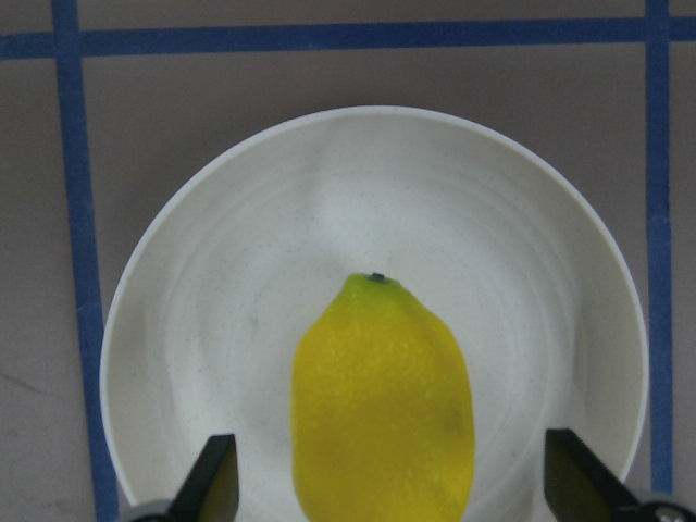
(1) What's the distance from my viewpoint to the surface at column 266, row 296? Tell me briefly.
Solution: The depth is 19.8 cm.
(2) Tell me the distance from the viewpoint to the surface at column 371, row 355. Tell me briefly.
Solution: 14.7 cm.
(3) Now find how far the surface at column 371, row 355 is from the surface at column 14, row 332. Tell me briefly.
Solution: It comes to 15.0 cm.
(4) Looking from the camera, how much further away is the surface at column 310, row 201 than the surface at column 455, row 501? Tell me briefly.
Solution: It's 4.8 cm deeper.
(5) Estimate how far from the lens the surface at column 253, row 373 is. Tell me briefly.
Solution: Somewhere near 20.1 cm.
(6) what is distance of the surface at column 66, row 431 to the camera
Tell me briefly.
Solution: About 20.6 cm from the camera.
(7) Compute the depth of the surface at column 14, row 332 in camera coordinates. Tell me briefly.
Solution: Looks like 20.1 cm.
